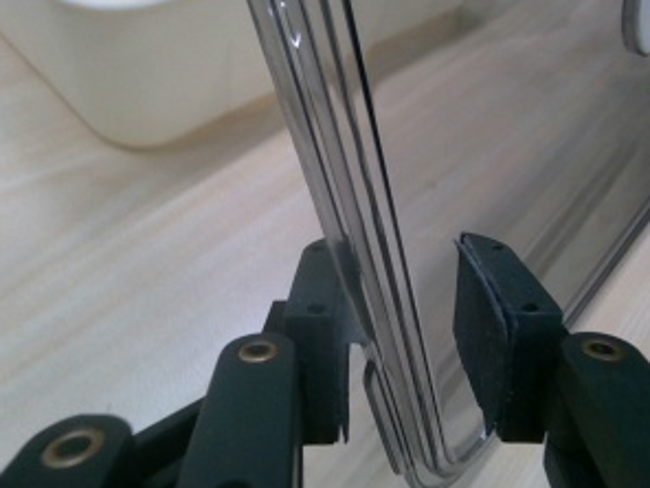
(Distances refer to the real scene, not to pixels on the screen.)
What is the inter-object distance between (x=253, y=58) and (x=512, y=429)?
19.9cm

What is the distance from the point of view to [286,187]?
22.9 centimetres

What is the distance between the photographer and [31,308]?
18.0 centimetres

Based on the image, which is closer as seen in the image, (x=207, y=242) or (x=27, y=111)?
(x=207, y=242)

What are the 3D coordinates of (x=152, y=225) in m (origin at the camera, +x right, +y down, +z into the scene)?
(-0.073, -0.008, 0.207)

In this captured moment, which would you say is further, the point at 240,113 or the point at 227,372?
the point at 240,113

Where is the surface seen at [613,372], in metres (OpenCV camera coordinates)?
(0.039, 0.017, 0.061)

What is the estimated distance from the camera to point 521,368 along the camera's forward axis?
0.071 metres

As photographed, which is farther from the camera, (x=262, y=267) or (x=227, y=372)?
(x=262, y=267)

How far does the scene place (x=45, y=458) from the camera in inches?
2.13

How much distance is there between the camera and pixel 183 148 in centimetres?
23.2

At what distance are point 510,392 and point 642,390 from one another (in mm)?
19

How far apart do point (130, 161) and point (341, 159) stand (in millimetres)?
178

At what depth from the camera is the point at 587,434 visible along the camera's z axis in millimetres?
57

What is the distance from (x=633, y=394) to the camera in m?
0.058

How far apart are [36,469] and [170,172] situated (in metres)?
0.184

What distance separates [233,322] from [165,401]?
0.037m

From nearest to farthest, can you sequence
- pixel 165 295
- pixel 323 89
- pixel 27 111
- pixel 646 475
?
pixel 646 475 → pixel 323 89 → pixel 165 295 → pixel 27 111

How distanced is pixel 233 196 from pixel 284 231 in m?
0.029

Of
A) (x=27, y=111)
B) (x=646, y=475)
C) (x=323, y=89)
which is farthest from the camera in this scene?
(x=27, y=111)

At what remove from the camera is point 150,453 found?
6.3 cm

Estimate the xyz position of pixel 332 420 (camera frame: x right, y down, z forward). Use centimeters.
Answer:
(0.1, 2.8, 7.6)

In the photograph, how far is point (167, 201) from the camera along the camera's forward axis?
0.704 ft
